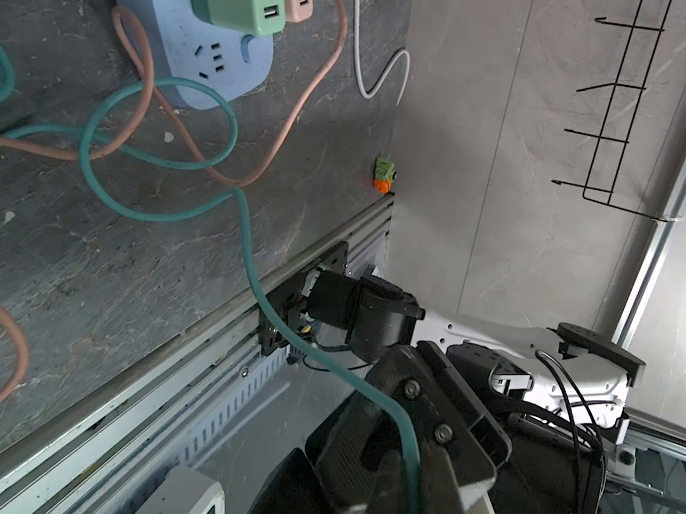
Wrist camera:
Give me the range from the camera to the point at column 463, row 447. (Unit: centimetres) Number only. 15.3
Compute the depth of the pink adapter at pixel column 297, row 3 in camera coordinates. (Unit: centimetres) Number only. 24.6
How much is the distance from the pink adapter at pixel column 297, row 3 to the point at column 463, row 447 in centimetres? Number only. 24.2
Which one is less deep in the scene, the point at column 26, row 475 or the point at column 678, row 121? point at column 26, row 475
